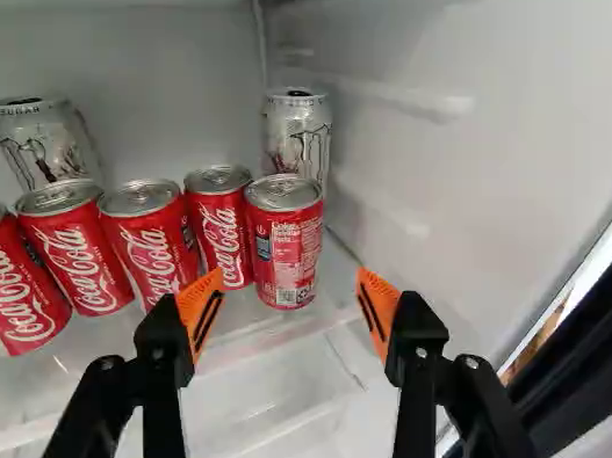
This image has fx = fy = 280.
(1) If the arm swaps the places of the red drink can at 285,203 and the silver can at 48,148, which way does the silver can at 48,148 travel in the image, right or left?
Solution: Right
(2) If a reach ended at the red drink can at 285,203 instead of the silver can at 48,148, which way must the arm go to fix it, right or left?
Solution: Left
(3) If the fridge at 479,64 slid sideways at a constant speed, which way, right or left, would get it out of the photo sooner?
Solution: Right
